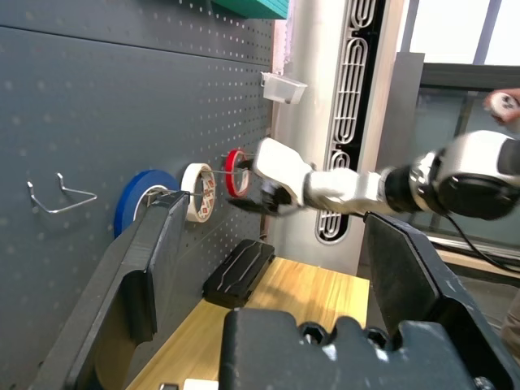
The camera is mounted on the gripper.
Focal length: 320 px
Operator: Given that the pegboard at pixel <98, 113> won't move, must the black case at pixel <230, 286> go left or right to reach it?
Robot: left
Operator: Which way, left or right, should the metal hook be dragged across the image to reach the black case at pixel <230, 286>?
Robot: right
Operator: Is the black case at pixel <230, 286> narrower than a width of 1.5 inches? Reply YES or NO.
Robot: NO
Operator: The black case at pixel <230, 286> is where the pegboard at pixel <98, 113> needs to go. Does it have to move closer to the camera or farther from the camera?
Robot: farther
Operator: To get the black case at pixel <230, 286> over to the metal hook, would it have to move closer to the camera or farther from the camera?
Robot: closer
